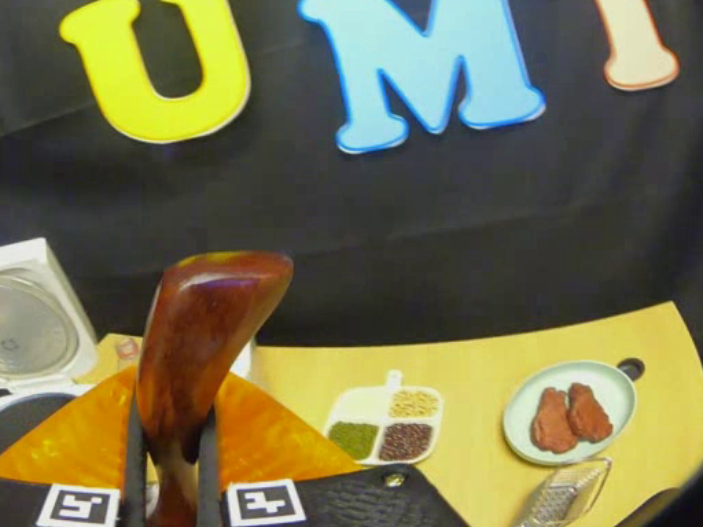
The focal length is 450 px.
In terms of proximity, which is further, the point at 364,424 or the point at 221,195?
the point at 221,195

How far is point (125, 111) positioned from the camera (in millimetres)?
627

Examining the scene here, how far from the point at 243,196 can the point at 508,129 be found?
19.02 inches

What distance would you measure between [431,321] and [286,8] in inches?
26.85

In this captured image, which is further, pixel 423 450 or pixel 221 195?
pixel 221 195

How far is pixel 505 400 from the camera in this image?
0.640 meters

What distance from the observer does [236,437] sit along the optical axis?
0.106 metres

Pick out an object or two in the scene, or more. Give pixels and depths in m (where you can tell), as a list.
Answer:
- wooden spoon (191,352): 0.089 m
- light wooden counter (479,475)

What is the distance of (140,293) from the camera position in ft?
2.776

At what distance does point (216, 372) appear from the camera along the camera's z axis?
0.314ft

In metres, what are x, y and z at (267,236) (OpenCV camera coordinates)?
(-0.152, -0.055, 0.790)

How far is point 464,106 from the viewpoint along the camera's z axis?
0.680 metres

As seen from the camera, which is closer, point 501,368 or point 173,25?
point 173,25

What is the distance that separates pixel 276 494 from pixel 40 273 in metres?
0.431

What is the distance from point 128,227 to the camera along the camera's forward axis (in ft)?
2.515

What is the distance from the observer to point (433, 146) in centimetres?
71.0

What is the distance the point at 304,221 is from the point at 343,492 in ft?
2.336

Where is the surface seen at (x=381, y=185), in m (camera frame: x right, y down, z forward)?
(0.053, -0.143, 0.743)
